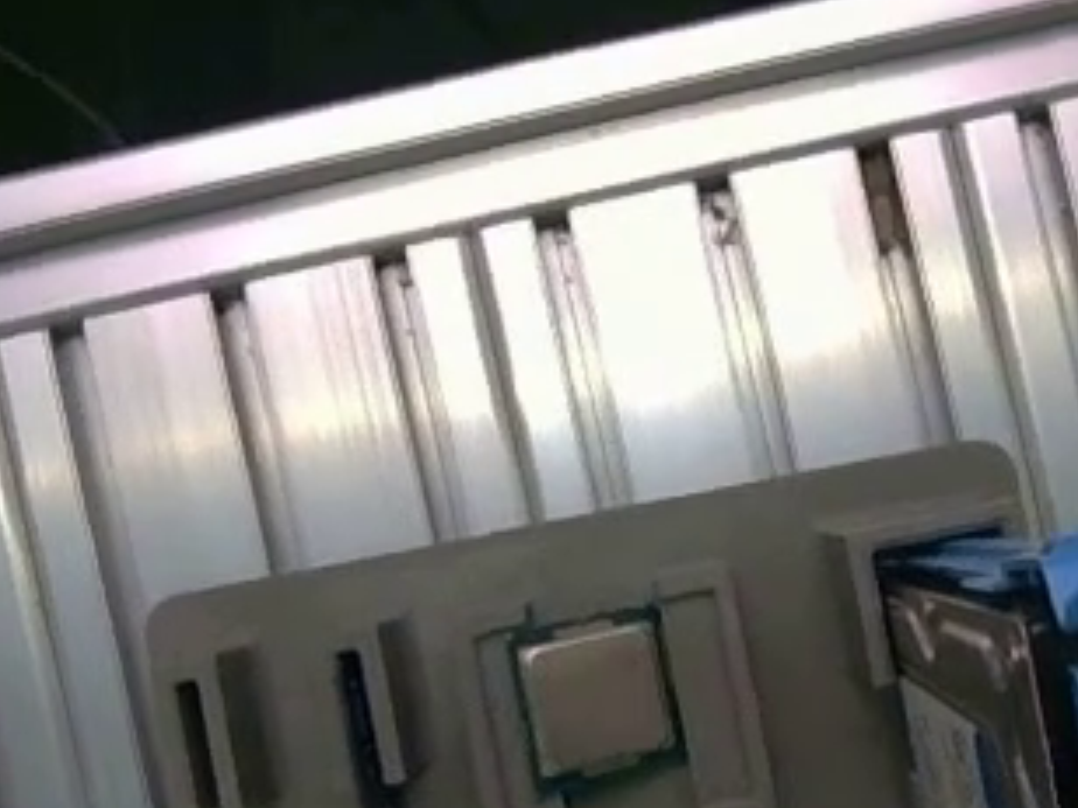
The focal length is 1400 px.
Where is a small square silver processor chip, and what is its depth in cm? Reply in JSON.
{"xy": [593, 687], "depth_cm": 31.6}
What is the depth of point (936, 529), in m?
0.30
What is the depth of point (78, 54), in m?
1.18
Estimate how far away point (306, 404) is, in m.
0.34
